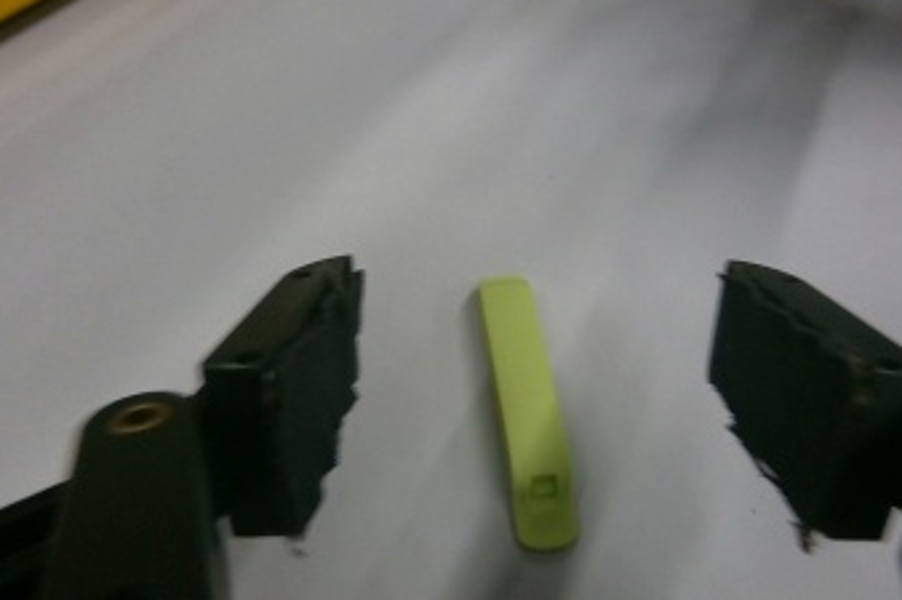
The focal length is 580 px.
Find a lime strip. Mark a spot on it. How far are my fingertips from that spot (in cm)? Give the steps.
Where the fingertips would meet: pixel (532, 318), depth ~ 11.4 cm
Lime strip: pixel (527, 404), depth ~ 13.1 cm
Forward = object depth - fingertip depth = 13.1 - 11.4 = 1.7 cm
Right of the fingertips ~ 0.0 cm
Down from the fingertips ~ 2.1 cm
Distance = sqrt(forward**2 + right**2 + down**2) = sqrt(1.7**2 + 0.0**2 + 2.1**2) = 2.7 cm
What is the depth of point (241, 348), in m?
0.07
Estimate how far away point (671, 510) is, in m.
0.13
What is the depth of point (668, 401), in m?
0.14
